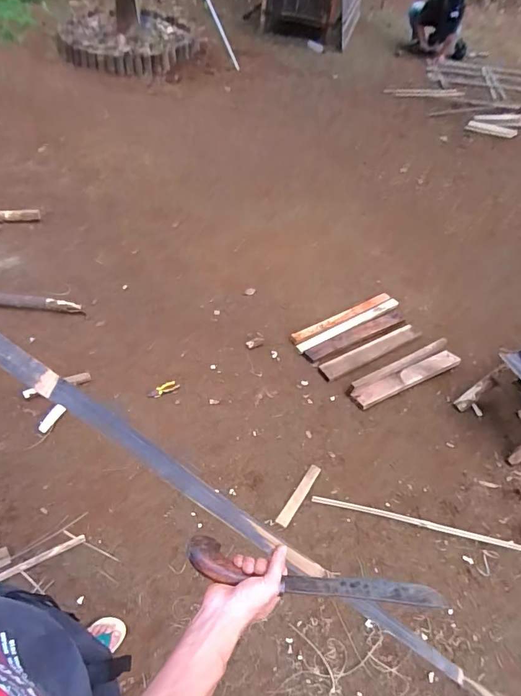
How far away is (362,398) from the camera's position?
6.773 ft

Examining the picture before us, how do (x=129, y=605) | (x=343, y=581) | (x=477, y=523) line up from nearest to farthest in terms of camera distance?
(x=343, y=581), (x=129, y=605), (x=477, y=523)

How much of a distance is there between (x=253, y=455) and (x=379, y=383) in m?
0.758

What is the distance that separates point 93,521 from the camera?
140.6 centimetres

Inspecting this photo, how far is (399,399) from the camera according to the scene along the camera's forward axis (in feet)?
7.055

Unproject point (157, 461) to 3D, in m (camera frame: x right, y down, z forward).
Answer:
(-0.121, 0.134, 0.462)

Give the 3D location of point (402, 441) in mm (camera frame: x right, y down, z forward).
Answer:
(647, 456, 1968)

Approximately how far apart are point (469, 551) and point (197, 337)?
5.056 ft

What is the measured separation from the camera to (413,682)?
48.39 inches

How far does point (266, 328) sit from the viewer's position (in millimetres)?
2353

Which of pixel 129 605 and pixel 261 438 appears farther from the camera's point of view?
pixel 261 438

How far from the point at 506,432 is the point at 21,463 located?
2214mm

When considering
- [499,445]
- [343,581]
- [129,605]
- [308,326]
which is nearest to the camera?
[343,581]

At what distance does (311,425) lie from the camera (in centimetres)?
194.8

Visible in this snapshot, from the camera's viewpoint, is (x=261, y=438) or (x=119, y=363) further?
(x=119, y=363)

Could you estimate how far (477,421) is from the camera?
214.7 cm

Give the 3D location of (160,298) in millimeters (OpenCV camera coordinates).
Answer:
(-579, -254, 2391)

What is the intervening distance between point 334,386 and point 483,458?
74.7 cm

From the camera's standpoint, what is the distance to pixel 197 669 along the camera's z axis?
0.404 m

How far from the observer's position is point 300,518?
1.599 metres

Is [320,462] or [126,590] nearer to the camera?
[126,590]

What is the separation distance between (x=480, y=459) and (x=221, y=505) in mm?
1850

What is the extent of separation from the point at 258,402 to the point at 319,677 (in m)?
1.113
